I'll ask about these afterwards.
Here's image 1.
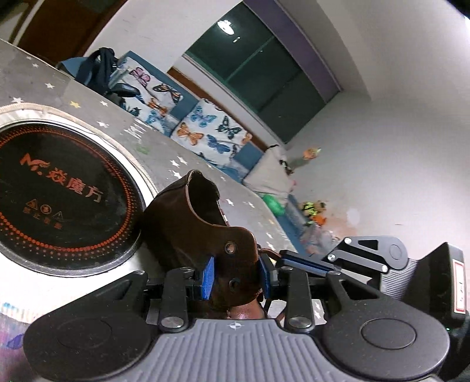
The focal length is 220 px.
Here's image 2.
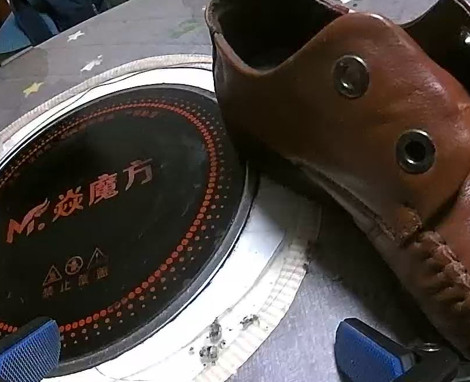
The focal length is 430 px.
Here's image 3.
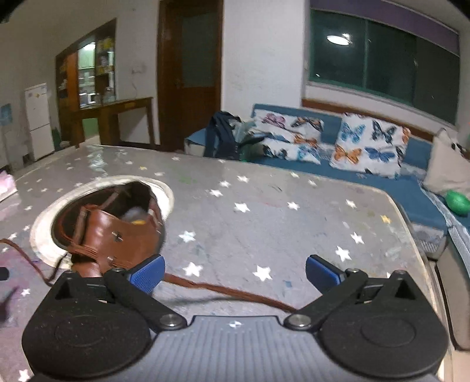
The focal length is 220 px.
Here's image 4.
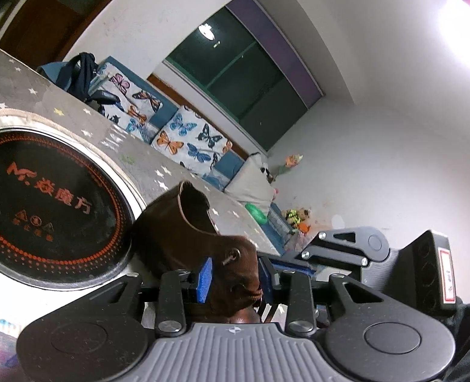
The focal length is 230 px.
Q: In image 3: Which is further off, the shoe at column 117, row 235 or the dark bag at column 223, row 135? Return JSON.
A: {"value": "dark bag"}
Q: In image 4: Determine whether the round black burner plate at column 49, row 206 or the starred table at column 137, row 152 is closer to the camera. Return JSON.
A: {"value": "round black burner plate"}
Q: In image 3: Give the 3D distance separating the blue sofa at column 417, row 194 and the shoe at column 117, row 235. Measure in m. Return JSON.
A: {"value_m": 1.74}
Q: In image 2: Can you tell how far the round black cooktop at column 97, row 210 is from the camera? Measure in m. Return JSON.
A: {"value_m": 0.25}
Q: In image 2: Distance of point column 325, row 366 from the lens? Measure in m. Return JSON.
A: {"value_m": 0.15}
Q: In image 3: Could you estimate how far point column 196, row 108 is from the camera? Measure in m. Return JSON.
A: {"value_m": 2.40}
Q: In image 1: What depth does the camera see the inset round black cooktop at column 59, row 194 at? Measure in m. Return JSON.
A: {"value_m": 0.17}
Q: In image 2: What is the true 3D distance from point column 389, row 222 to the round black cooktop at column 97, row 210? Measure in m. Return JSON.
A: {"value_m": 0.18}
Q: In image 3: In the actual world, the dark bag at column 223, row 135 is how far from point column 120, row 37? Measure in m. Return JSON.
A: {"value_m": 2.44}
